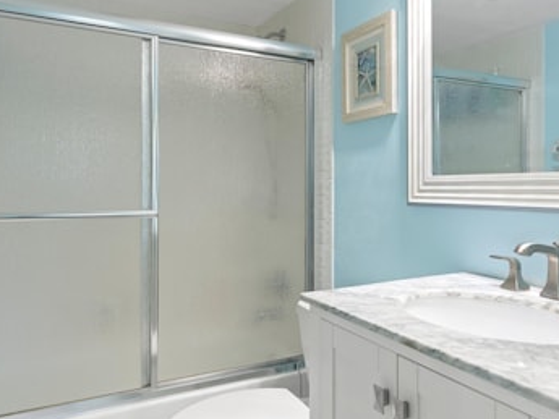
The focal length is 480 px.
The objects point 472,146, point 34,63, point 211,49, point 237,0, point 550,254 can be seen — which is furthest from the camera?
point 237,0

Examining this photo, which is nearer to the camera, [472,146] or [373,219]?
[472,146]

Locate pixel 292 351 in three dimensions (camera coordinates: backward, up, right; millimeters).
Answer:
(-2268, -654, 62)

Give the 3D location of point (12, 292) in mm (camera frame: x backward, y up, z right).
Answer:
(-1729, -285, -940)

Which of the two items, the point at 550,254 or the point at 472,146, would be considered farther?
the point at 472,146

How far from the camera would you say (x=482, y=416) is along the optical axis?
2.44 ft

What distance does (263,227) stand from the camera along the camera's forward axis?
7.13ft

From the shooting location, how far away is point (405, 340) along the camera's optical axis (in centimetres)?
87

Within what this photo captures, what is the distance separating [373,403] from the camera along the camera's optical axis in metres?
0.98

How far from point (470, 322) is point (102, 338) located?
135cm

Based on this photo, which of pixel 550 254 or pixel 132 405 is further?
pixel 132 405

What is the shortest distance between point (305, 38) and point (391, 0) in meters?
0.67

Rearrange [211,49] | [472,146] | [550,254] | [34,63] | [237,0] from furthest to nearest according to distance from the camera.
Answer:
[237,0]
[211,49]
[34,63]
[472,146]
[550,254]

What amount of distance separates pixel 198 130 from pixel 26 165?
66 centimetres

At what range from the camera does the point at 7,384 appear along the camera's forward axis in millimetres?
1731

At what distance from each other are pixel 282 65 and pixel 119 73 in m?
0.74

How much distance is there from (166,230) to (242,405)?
73 cm

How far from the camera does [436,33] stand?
152 centimetres

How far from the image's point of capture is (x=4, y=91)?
1664 mm

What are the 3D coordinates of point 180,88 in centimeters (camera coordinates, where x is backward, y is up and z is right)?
(-196, 51, -41)

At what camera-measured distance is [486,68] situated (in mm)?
1382

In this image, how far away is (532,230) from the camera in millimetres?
1255

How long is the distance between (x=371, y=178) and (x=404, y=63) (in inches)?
18.2
